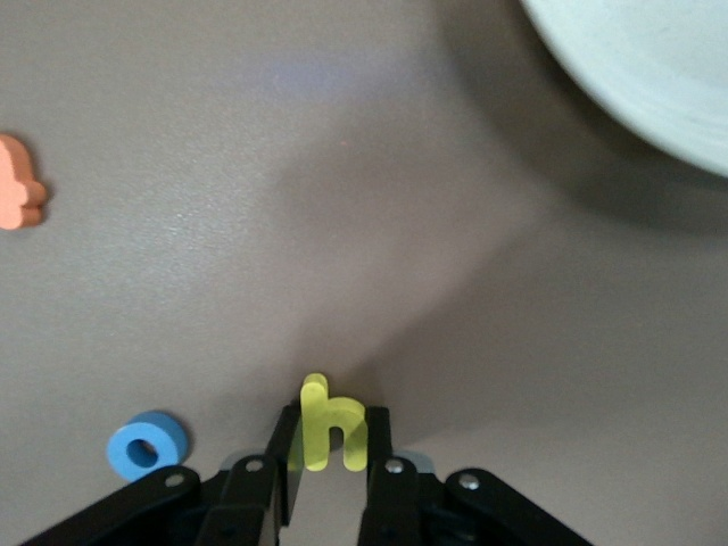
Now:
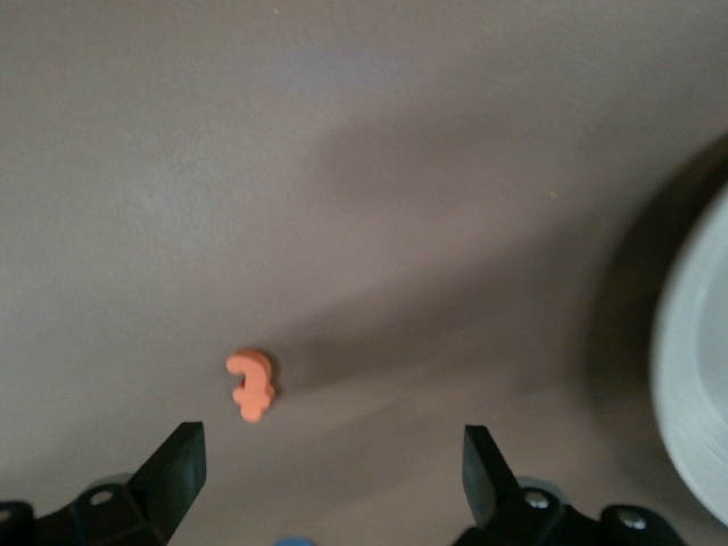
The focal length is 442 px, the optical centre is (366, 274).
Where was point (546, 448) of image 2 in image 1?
[424, 176]
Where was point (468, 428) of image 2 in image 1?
on the gripper
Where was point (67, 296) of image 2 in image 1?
out of view
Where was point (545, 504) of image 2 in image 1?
on the gripper
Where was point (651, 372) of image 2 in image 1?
[522, 16]
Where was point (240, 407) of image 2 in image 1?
[12, 232]
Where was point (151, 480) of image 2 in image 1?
on the gripper
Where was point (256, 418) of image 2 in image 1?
[19, 226]
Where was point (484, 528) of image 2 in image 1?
on the gripper
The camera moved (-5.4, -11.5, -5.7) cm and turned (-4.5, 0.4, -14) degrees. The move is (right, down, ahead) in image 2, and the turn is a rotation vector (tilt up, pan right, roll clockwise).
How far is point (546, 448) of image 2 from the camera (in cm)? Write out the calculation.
Same point in image 1: (424, 176)
Lens distortion: small
With the camera's turn undone = (424, 176) rotated by (4.5, -0.4, 14) degrees = (449, 156)
Shift in y = 156 - 448 = -292 px
Pixels from centre = 156 - 274 = -118 px
Depth = (focal length * move down - pixels from centre * move ahead) / shift = (442 * (-11.5) - (-118) * (-5.7)) / (-292) = (-5083 - 672.6) / (-292) = -5755.6 / (-292) = 19.7 cm
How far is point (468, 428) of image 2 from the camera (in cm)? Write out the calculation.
Same point in image 1: it moves with the camera, so can't triangulate
Estimated depth ≈ 14.1 cm
